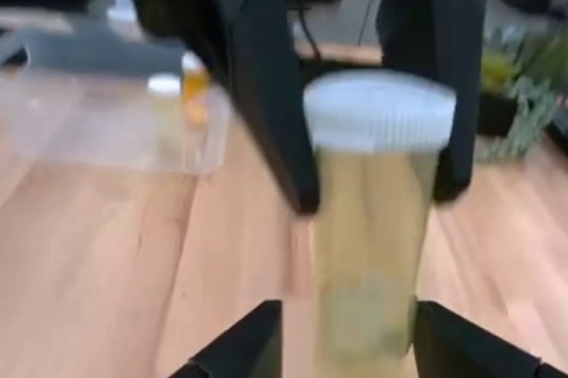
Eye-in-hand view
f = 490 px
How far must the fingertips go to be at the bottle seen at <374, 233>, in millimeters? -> 26
